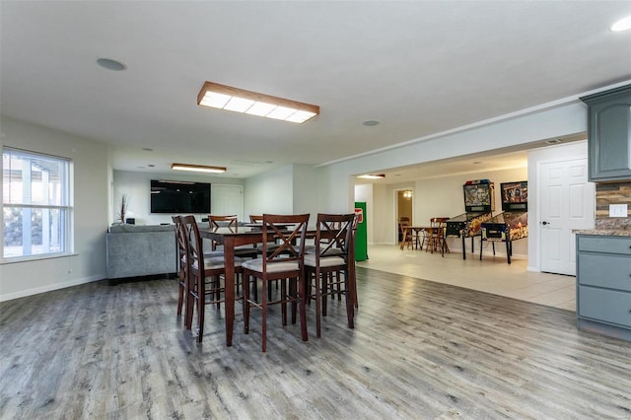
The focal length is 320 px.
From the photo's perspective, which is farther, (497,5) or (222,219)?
(222,219)

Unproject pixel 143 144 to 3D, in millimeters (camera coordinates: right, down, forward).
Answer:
(-2975, -1134, 5496)

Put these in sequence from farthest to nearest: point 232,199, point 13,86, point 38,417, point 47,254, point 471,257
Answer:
point 232,199 > point 471,257 > point 47,254 > point 13,86 > point 38,417

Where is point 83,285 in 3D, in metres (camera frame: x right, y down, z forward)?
(-3.60, 1.17, 4.93)

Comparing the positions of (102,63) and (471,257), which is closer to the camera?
(102,63)

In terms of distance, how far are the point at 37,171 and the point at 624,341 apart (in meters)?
7.04

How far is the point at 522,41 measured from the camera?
223 centimetres

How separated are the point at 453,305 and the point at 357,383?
217 cm

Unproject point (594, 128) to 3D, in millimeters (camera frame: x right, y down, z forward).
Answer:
(2667, -779, 3043)

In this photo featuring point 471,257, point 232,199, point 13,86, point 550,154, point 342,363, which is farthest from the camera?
point 232,199

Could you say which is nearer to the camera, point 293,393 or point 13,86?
point 293,393

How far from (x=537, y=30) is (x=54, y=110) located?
480 cm

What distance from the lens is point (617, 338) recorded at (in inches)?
107

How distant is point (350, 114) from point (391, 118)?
56 centimetres

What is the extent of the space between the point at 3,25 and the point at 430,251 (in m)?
9.17

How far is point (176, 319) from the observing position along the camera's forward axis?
3.23 metres

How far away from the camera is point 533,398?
1845mm

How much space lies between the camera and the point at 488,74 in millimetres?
2750

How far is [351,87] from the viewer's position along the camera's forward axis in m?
3.01

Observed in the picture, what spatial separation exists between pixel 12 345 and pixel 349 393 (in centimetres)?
279

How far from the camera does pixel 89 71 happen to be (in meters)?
2.66

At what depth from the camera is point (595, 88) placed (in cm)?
305

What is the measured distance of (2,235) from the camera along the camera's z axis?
4.04m
